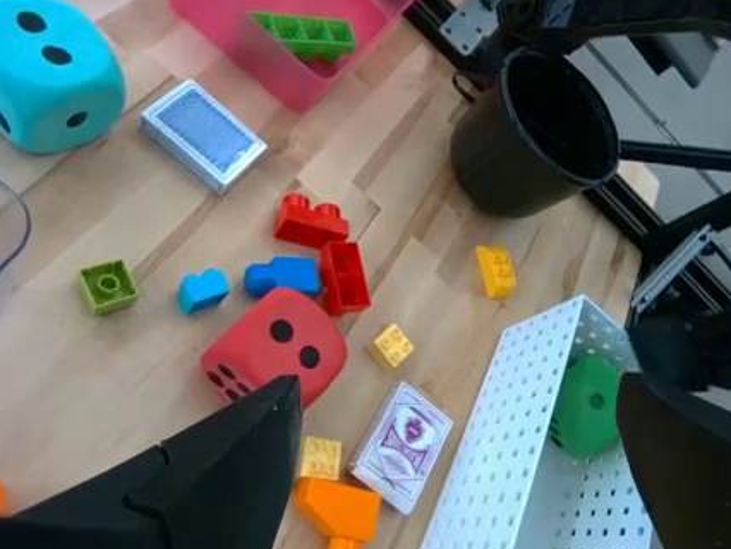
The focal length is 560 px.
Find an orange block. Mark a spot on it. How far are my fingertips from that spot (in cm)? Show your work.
Where the fingertips would meet: pixel (466, 395), depth ≈ 11.0 cm
Orange block: pixel (338, 506), depth ≈ 43.1 cm
Forward = object depth - fingertip depth = 43.1 - 11.0 = 32.1 cm
Right of the fingertips ≈ -6.9 cm
Down from the fingertips ≈ 14.3 cm
Straight-line distance = sqrt(forward^2 + right^2 + down^2) = sqrt(32.1^2 + (-6.9)^2 + 14.3^2) = 35.8 cm
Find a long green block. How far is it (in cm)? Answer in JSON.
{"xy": [316, 36], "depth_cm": 59.1}
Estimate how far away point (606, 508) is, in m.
0.530
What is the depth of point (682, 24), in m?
0.493
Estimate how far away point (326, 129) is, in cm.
59.4
